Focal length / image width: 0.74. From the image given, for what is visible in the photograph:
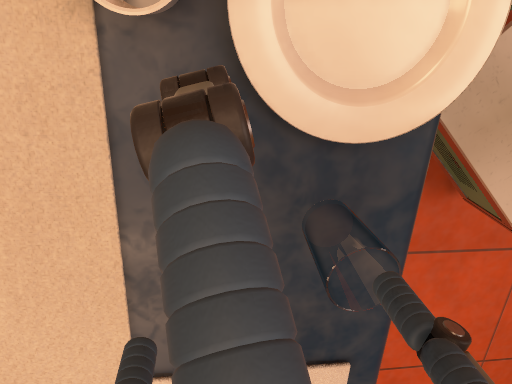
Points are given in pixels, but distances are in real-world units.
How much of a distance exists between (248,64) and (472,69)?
0.219 meters

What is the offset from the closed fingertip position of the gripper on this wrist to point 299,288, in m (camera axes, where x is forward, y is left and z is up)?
(0.301, -0.058, -0.091)

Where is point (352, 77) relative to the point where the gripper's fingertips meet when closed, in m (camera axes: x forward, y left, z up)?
(0.198, -0.098, 0.140)

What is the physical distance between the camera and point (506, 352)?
1737mm

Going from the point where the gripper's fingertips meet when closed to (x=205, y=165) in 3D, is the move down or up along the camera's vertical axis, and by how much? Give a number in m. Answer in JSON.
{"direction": "up", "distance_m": 0.032}

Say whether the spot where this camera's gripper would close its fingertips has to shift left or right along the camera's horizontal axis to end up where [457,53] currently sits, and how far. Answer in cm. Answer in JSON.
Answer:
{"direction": "right", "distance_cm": 19.6}

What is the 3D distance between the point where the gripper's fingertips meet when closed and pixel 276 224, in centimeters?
26.1

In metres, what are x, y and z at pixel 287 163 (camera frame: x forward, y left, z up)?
(0.405, -0.033, 0.030)

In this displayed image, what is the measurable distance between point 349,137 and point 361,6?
0.391 ft

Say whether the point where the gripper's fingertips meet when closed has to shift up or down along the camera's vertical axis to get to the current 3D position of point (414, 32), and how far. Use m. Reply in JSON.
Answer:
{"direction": "up", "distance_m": 0.180}

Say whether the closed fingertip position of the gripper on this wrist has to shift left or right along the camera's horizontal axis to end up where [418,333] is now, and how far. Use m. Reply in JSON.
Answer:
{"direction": "right", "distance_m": 0.069}

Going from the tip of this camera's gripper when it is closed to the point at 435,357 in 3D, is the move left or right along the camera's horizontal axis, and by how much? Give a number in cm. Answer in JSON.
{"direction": "right", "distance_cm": 7.0}

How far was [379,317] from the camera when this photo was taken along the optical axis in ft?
1.684

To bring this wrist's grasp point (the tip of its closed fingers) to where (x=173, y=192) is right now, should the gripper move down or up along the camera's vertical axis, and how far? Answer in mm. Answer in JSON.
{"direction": "up", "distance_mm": 29}

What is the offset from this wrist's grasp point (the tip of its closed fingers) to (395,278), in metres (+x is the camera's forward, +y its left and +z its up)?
(0.006, -0.069, -0.012)

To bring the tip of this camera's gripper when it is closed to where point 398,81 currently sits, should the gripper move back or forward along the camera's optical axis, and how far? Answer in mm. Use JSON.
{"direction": "forward", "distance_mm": 204}

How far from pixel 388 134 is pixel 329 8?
133 millimetres

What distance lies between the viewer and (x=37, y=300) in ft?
1.393

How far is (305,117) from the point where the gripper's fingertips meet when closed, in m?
0.224

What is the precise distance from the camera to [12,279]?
410mm
